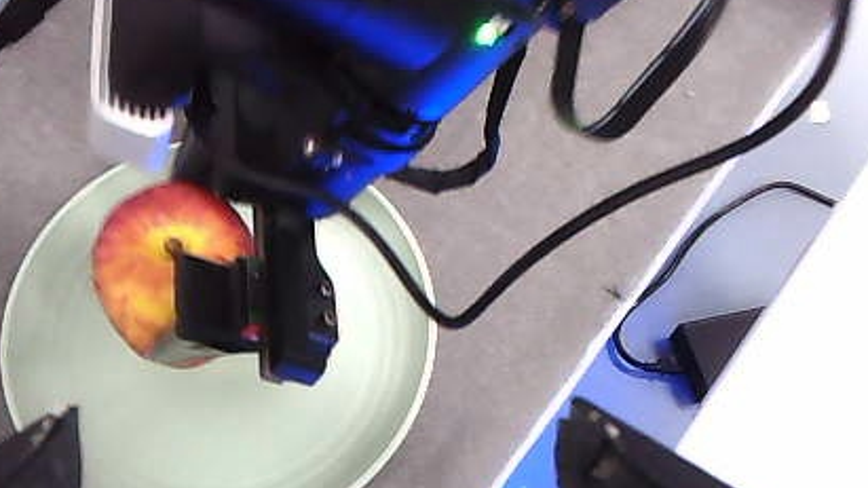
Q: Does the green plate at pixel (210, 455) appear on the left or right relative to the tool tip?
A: left
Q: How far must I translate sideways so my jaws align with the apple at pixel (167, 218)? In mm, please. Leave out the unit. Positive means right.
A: -51
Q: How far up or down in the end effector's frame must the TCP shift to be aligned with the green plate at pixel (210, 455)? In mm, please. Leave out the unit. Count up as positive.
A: -172
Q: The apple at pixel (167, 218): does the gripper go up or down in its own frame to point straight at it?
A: down
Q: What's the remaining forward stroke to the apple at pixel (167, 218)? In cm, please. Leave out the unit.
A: 18
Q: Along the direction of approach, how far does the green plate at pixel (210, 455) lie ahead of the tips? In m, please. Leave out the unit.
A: 0.26
